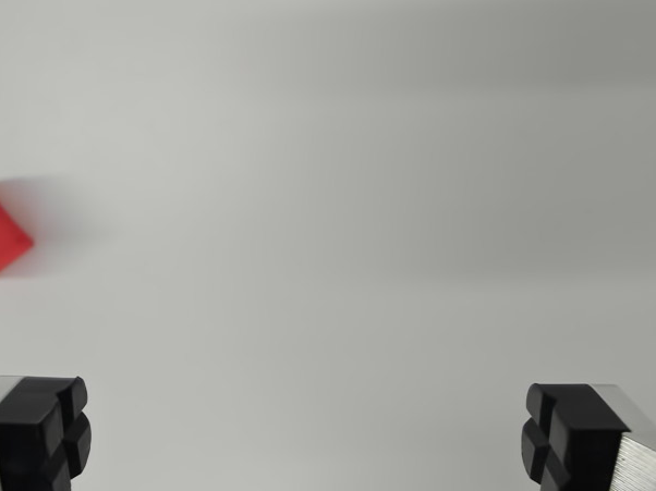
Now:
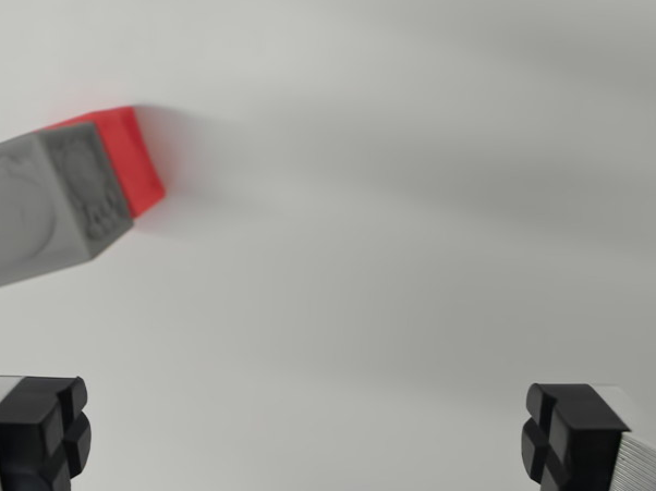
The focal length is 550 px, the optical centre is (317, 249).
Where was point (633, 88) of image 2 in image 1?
[353, 50]
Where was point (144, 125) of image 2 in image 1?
[3, 197]
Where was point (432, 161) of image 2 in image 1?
[223, 156]
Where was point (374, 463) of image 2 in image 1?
[281, 408]
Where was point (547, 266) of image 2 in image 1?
[349, 210]
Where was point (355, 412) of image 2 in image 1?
[250, 371]
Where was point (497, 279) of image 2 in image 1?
[314, 232]
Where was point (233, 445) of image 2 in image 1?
[167, 424]
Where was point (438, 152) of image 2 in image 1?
[225, 148]
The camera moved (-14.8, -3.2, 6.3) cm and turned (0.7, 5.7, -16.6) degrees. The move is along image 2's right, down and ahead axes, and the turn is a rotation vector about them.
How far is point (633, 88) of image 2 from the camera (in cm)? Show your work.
Same point in image 1: (353, 50)
Lens distortion: small
Corrected for the turn = (353, 50) rotated by (-0.7, -5.7, 16.6) degrees = (353, 69)
Shift in x = 353 - 633 = -280 px
Pixels from centre = 353 - 317 = 36 px
Depth = (focal length * move right - pixels from centre * move ahead) / shift = (550 * (-14.8) - 36 * 6.3) / (-280) = (-8140 - 226.8) / (-280) = -8366.8 / (-280) = 29.9 cm
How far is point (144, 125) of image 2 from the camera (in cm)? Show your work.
Same point in image 1: (3, 197)
Lens distortion: small
Corrected for the turn = (3, 197) rotated by (-0.7, -5.7, 16.6) degrees = (-43, 100)
Shift in x = -43 - 144 = -187 px
Pixels from centre = -43 - 317 = -360 px
Depth = (focal length * move right - pixels from centre * move ahead) / shift = (550 * (-14.8) - (-360) * 6.3) / (-187) = (-8140 - (-2268)) / (-187) = -5872 / (-187) = 31.4 cm
